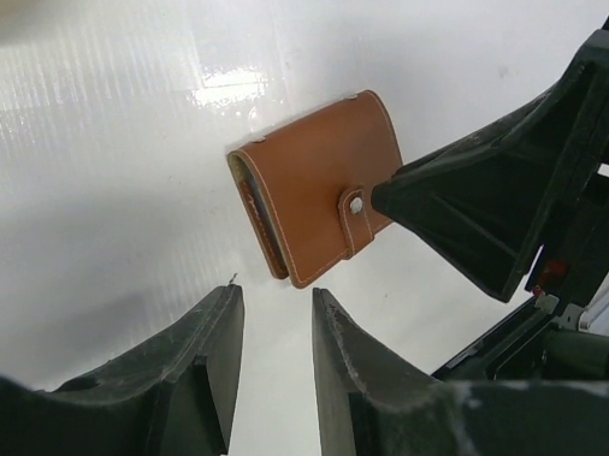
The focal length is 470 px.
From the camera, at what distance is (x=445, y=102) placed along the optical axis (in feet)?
1.132

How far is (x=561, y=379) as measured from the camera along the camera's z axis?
42.4cm

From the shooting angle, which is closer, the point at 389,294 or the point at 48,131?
the point at 48,131

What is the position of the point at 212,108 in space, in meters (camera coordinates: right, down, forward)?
(-0.044, -0.057, 0.224)

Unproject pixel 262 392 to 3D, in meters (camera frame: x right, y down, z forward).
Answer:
(-0.023, 0.087, 0.247)

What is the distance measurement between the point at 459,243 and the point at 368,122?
0.320 ft

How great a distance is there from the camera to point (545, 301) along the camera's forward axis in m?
0.179

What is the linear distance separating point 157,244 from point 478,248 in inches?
5.50

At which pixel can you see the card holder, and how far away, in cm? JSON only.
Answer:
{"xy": [308, 183], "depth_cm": 24.3}

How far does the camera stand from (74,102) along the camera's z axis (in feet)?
0.605

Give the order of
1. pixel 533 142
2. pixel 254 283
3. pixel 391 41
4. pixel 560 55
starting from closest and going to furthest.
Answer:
pixel 533 142, pixel 254 283, pixel 391 41, pixel 560 55

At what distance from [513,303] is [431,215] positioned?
250 millimetres

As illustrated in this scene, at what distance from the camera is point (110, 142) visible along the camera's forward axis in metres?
0.194

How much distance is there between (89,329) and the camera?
190 millimetres

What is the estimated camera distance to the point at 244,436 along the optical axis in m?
0.240

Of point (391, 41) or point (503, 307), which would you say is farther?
point (503, 307)

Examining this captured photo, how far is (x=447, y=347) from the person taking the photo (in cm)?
35.6

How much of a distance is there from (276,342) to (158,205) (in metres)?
0.098
